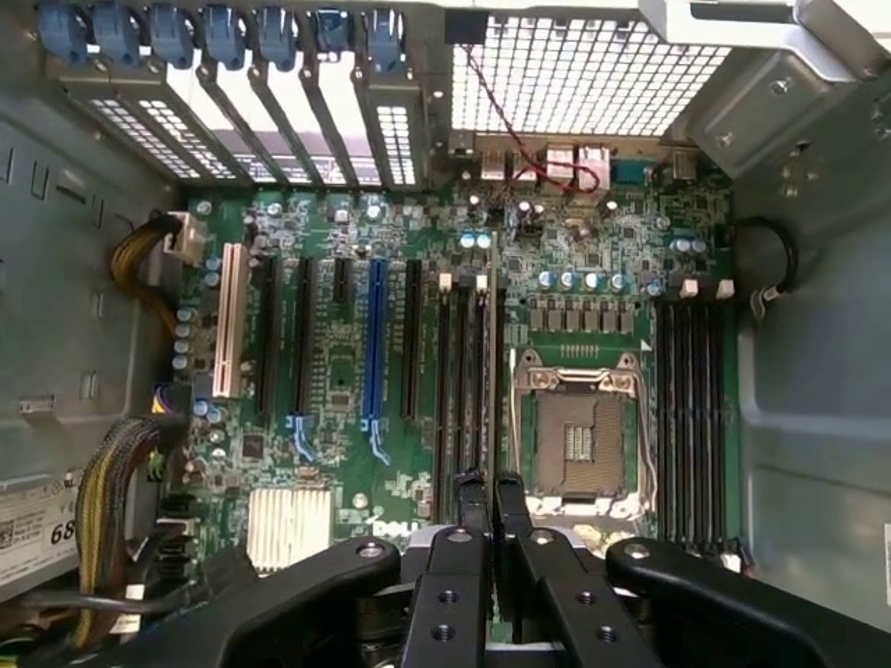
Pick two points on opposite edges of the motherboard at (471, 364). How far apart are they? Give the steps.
True size ≈ 32.7 cm
Endpoints: (165, 381), (733, 350)
Apparent size = √((733 − 165)² + (381 − 350)²) = 569 px
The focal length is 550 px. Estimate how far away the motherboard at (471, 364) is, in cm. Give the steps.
Depth = focal length × true size / apparent size = 550 × 32.7 / 569 = 31.6 cm
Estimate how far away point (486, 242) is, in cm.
31.1
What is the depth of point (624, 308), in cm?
31.6
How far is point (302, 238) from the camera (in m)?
0.32
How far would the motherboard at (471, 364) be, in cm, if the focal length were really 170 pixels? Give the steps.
Depth = focal length × true size / apparent size = 170 × 32.7 / 569 = 9.8 cm
